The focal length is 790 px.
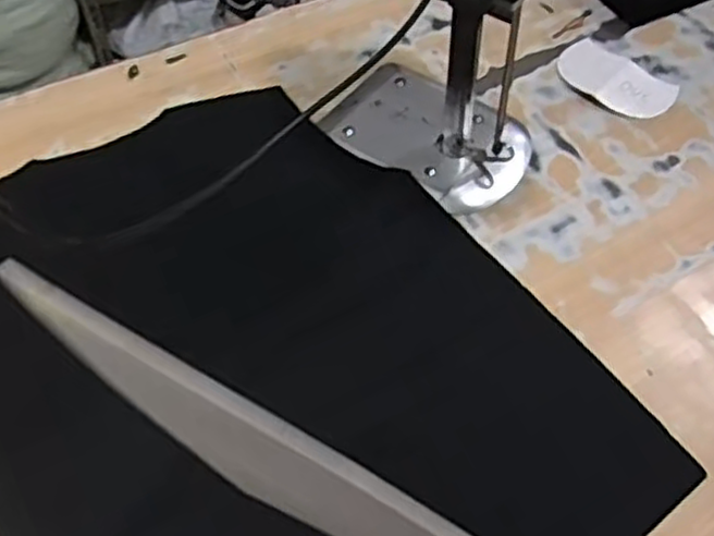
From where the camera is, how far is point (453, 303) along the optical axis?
875 millimetres

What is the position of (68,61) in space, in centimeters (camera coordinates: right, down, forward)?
(-67.6, -49.9, 201.6)

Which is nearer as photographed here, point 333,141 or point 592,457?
point 592,457

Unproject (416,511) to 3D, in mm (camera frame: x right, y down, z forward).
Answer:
(31, 119, 399)

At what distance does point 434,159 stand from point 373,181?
3.28 inches

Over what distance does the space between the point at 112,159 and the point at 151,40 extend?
4.075ft

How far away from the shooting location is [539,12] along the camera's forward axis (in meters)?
1.13

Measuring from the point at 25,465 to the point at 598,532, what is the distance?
522 millimetres

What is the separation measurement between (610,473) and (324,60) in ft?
2.07

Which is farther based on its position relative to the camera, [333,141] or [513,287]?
[333,141]

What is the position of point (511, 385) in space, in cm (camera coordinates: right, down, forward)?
(16.7, 12.5, 84.1)

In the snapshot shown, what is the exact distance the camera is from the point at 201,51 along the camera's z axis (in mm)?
1087

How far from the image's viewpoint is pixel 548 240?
89.3 centimetres

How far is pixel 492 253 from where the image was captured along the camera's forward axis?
2.891 ft

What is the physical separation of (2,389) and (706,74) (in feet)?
3.03

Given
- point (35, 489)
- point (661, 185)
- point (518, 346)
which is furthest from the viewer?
point (661, 185)

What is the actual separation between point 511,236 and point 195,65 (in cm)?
47.7

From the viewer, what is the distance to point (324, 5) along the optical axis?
1111 millimetres

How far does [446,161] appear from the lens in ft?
3.13

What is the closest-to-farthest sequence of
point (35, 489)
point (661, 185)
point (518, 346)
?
point (35, 489), point (518, 346), point (661, 185)

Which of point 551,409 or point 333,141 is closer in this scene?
point 551,409

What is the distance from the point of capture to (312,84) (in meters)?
1.03

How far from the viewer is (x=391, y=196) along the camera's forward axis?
0.92 meters
